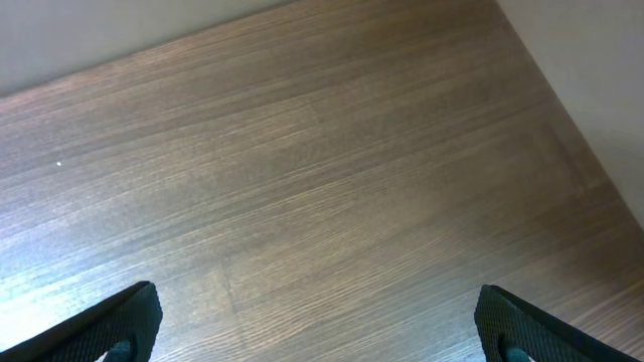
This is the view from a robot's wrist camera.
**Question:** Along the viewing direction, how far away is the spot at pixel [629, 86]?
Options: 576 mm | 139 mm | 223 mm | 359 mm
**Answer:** 359 mm

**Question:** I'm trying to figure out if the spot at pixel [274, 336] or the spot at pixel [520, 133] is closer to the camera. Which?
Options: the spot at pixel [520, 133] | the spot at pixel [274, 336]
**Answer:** the spot at pixel [274, 336]

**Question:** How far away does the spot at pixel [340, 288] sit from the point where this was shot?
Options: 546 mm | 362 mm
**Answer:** 362 mm

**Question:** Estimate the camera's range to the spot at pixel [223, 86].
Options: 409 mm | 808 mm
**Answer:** 409 mm

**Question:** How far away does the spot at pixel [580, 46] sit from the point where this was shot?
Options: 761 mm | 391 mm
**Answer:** 391 mm

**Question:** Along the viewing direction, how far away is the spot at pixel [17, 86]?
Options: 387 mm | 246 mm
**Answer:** 387 mm

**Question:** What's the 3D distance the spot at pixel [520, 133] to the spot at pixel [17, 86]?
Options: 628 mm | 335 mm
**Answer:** 628 mm

